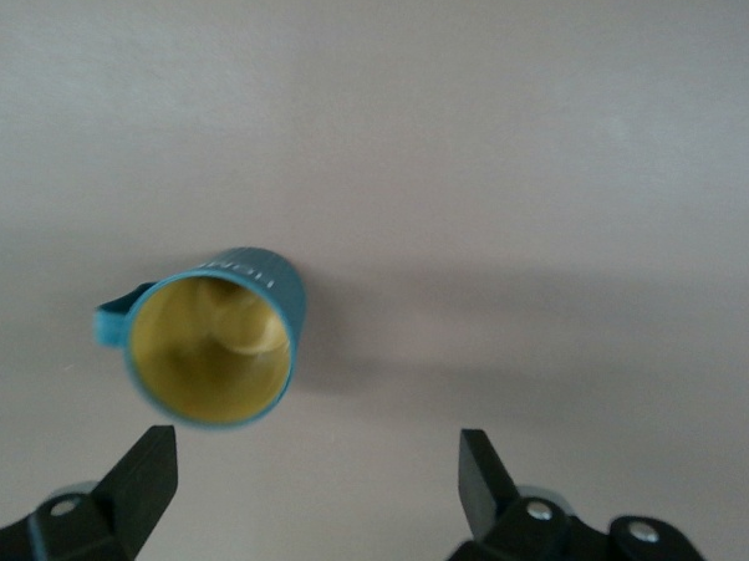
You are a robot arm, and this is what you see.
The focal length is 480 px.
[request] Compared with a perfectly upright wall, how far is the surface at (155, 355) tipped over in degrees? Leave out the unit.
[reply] 8
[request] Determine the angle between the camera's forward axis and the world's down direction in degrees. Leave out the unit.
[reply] 13
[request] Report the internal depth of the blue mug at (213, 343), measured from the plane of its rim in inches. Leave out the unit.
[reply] 3.2
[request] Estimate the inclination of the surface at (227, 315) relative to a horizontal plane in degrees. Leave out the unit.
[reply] 3
